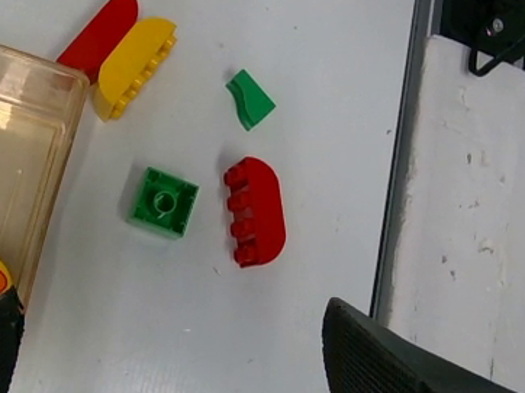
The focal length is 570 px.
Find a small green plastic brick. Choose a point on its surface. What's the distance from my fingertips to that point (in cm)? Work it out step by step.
Where the fingertips would meet: at (168, 307), depth ~ 14.9 cm
Small green plastic brick: at (166, 199), depth ~ 32.8 cm
Ahead = object depth - fingertip depth = 32.8 - 14.9 = 17.9 cm
Right of the fingertips ~ -0.8 cm
Down from the fingertips ~ -4.1 cm
Straight-line distance = sqrt(ahead**2 + right**2 + down**2) = sqrt(17.9**2 + (-0.8)**2 + (-4.1)**2) = 18.4 cm
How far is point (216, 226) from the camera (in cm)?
35.3
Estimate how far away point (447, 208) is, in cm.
39.9
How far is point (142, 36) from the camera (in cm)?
32.2
